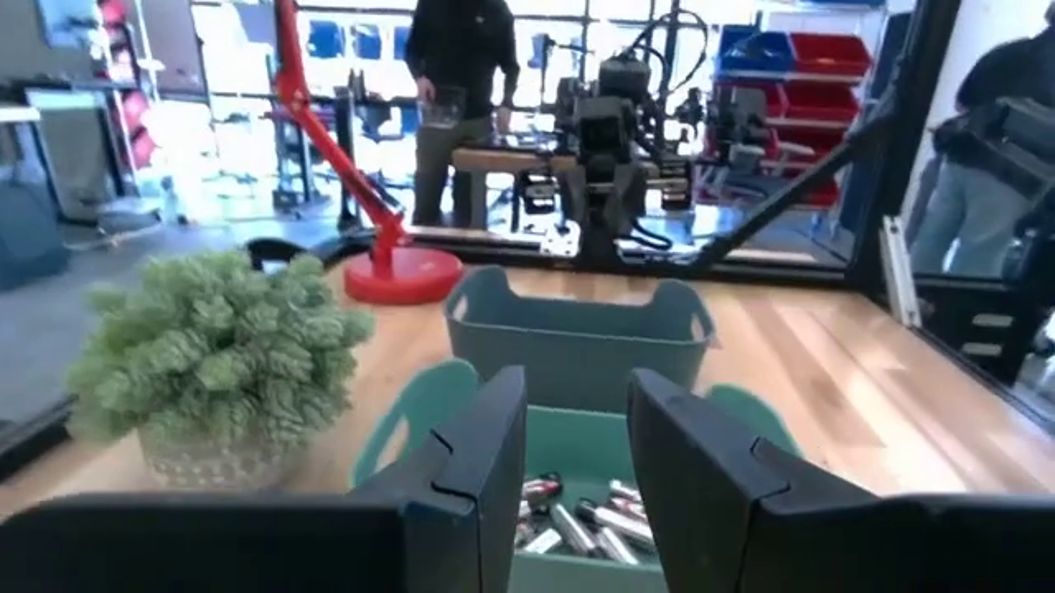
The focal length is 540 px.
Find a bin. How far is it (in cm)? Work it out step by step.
Position in the image: (577, 343)
Edges: (448, 332), (705, 351)
Size in the image = √((705 - 448)² + (351 - 332)²) = 258 px
Actual size ≈ 18.6 cm
Depth = focal length × actual size / size in the image = 540 × 18.6 / 258 = 38.9 cm
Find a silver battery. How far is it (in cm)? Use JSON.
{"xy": [610, 542], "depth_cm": 28.0}
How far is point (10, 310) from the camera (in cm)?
230.8
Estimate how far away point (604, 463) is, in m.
0.335
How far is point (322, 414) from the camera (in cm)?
31.3
